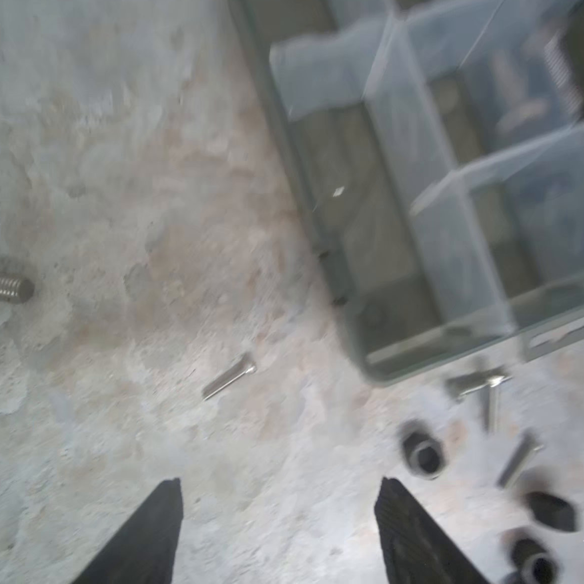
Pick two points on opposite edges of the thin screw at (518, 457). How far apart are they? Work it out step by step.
Real size ≈ 3.6 cm
Edge pixels: (497, 484), (536, 437)
Size in the image = √((536 − 497)² + (484 − 437)²) = 61 px
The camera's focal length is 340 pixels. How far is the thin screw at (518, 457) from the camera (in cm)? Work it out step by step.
Depth = focal length × real size ÷ size in the image = 340 × 3.6 ÷ 61 = 20.1 cm
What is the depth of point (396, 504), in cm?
8.2
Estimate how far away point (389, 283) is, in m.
0.205
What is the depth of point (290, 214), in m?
0.207
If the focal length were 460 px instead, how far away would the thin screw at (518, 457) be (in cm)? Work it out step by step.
Depth = focal length × real size ÷ size in the image = 460 × 3.6 ÷ 61 = 27.1 cm
